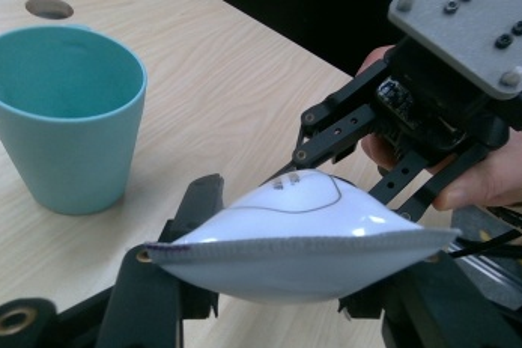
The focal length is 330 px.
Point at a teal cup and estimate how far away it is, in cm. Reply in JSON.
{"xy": [59, 79], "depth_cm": 22.7}
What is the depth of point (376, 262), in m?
0.061
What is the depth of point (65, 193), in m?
0.210
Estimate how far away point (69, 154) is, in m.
0.178
